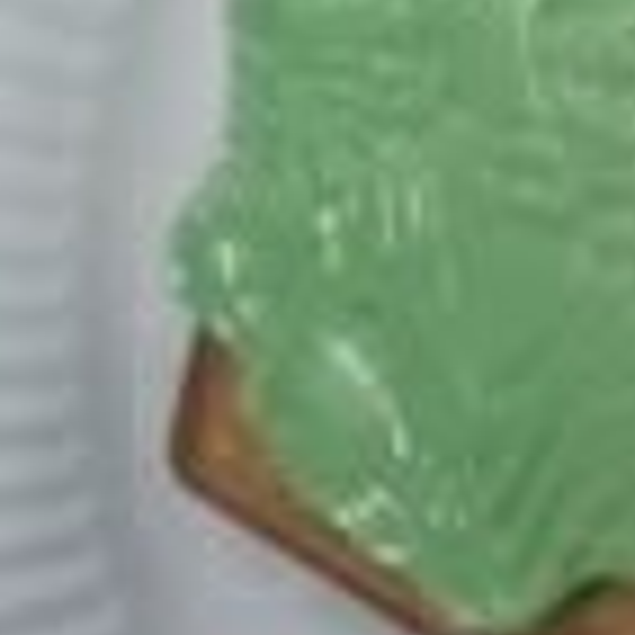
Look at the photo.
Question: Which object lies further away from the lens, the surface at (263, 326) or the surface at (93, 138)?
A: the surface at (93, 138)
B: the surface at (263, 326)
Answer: A

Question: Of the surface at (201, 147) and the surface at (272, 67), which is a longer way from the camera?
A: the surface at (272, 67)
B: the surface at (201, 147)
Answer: B

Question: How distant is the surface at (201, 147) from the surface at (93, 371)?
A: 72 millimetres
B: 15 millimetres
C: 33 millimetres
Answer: C

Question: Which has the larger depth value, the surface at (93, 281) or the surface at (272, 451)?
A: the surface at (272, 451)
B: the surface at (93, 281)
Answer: B

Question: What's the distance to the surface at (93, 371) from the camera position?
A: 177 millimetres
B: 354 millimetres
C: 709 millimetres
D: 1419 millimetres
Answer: A

